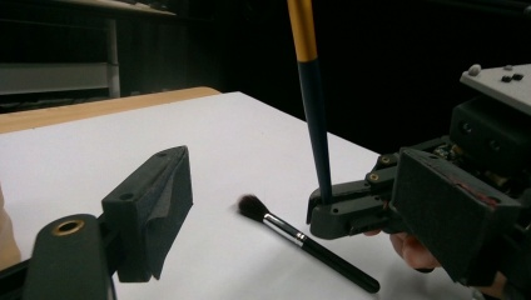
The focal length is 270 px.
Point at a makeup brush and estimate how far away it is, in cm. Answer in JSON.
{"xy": [253, 209], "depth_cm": 27.8}
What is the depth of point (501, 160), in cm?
14.5
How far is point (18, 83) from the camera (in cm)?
131.6
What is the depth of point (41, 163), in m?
0.29
